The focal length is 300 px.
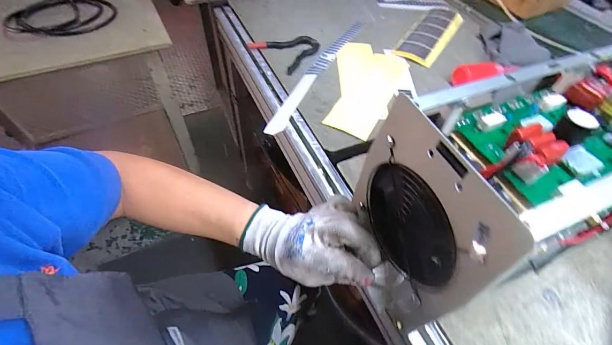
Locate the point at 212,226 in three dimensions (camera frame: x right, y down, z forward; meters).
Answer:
(-0.108, 0.062, 0.347)

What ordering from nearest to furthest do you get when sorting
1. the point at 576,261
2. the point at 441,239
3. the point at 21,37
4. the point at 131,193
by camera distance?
the point at 441,239, the point at 131,193, the point at 576,261, the point at 21,37

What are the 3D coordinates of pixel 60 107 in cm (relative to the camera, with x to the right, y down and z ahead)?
(-110.3, -29.4, 136.0)

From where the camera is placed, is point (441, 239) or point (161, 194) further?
point (161, 194)

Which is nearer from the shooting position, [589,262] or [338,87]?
[589,262]

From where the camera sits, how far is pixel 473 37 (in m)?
0.827

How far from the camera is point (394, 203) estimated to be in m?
0.271

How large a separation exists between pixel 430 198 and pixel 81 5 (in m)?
0.998

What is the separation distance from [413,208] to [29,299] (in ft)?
0.929

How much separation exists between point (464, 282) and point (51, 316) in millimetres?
284

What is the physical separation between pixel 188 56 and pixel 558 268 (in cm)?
172.7

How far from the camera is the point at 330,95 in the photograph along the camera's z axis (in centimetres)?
59.6

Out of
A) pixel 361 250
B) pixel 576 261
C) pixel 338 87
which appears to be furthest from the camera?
pixel 338 87

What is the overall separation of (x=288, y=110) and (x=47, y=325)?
0.448 m

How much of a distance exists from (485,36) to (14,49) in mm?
1125

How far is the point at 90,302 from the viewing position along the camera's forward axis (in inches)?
9.02

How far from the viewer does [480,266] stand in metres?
0.195

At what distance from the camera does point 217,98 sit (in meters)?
1.609

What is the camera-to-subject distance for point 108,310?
0.789ft

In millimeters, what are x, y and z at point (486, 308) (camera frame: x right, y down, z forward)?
(222, 167, 366)

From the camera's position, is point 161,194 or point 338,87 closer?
point 161,194

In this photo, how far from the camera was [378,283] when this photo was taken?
311mm

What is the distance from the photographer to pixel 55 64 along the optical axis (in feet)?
2.230
